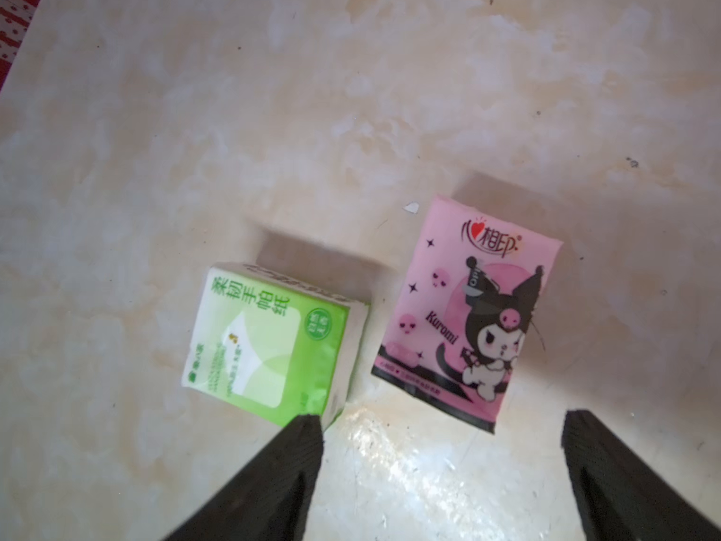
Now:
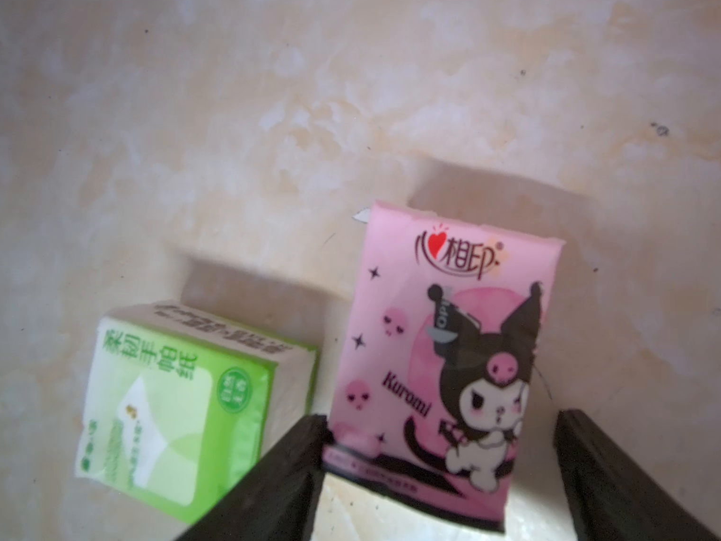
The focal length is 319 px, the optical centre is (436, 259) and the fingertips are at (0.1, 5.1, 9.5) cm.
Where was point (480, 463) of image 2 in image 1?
[485, 380]
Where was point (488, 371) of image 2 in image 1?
[500, 319]
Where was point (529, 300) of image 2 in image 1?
[533, 277]
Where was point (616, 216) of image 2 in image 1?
[598, 222]
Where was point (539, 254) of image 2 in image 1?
[545, 247]
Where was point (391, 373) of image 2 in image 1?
[433, 312]
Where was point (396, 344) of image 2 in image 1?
[439, 293]
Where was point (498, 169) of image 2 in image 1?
[515, 180]
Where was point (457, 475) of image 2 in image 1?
[469, 386]
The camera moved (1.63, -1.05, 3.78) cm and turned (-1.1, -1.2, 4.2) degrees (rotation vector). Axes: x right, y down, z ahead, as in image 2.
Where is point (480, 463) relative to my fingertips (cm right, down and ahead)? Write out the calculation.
Same point in image 1: (485, 380)
Lens distortion: small
With the camera's turn undone = (485, 380) rotated by (1.1, 1.2, -4.2) degrees = (500, 369)
Shift in y = 369 - 463 = -94 px
Pixels from centre = 369 - 259 = 110 px
Depth = (focal length * move down - pixels from centre * move ahead) / shift = (319 * (-1.05) - 110 * 3.78) / (-94) = (-334.95 - 415.8) / (-94) = -750.75 / (-94) = 8.0 cm
Right of the camera ≈ 1.1 cm
Down from the camera ≈ 4.8 cm
From the fingertips = (right, down, depth) - fingertips = (1.1, 4.8, 8.0) - (0.1, 5.1, 9.5) = (1.0, -0.3, -1.5) cm
Would closing now pinch that exact spot? yes
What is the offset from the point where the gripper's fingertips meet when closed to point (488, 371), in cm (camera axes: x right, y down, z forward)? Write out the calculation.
Same point in image 1: (500, 319)
Lens distortion: small
With the camera's turn undone = (500, 319) rotated by (1.1, 1.2, -4.2) degrees = (511, 308)
Shift in y = 308 - 371 = -63 px
Pixels from centre = 308 - 259 = 49 px
Depth = (focal length * move down - pixels from centre * move ahead) / shift = (319 * (-1.05) - 49 * 3.78) / (-63) = (-334.95 - 185.22) / (-63) = -520.17 / (-63) = 8.3 cm
Right of the camera ≈ 1.4 cm
Down from the camera ≈ 2.7 cm
From the fingertips = (right, down, depth) - fingertips = (1.4, 2.7, 8.3) - (0.1, 5.1, 9.5) = (1.3, -2.4, -1.2) cm
Would closing now pinch that exact spot? no
